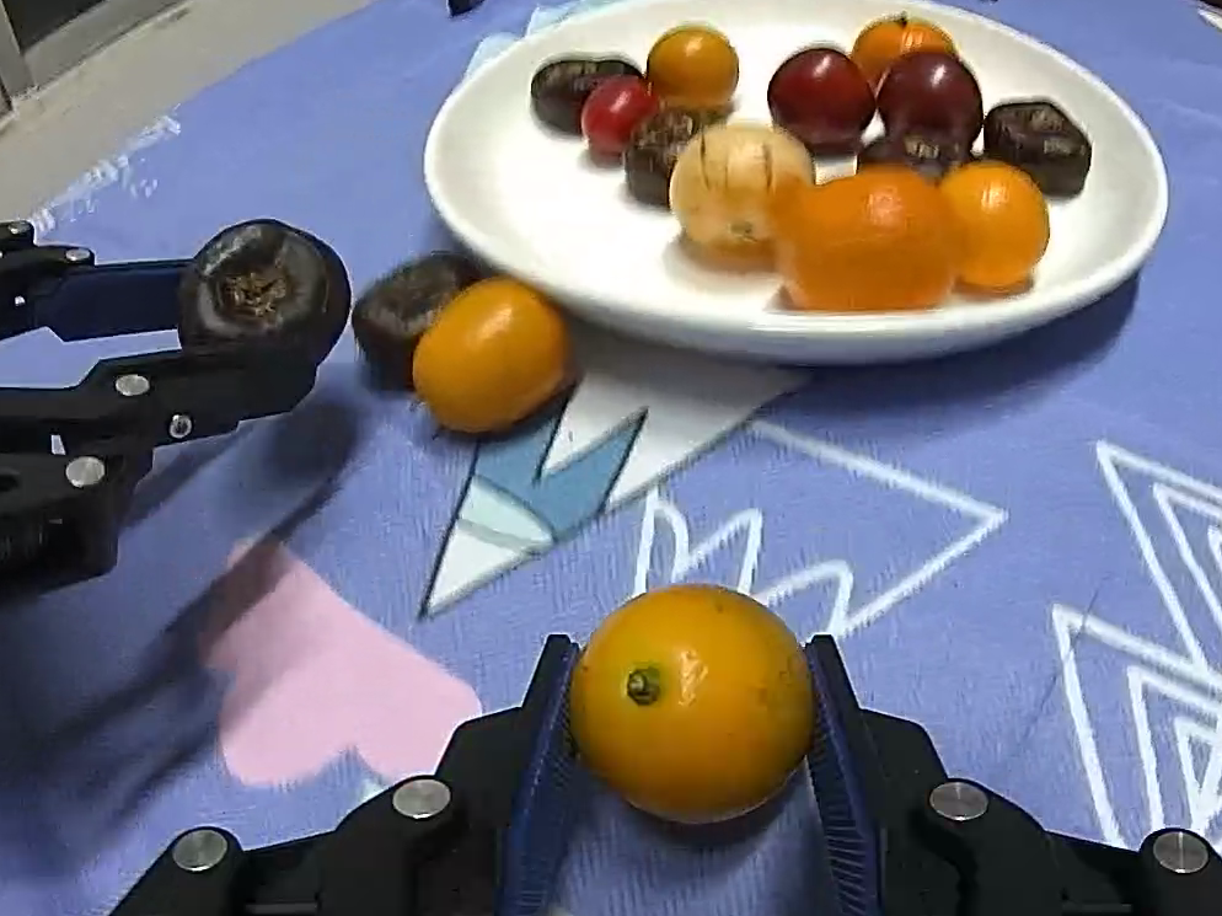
Q: Quick check: width of the orange located at [691, 685]? A rough figure will do.
A: 3 cm.
Q: Quick one: depth of the white plate located at [520, 192]? A rough figure will do.
A: 25 cm.
Q: Next, the distance between the orange located at [691, 685] and the white plate located at [520, 192]. A rough figure will do.
A: 20 cm.
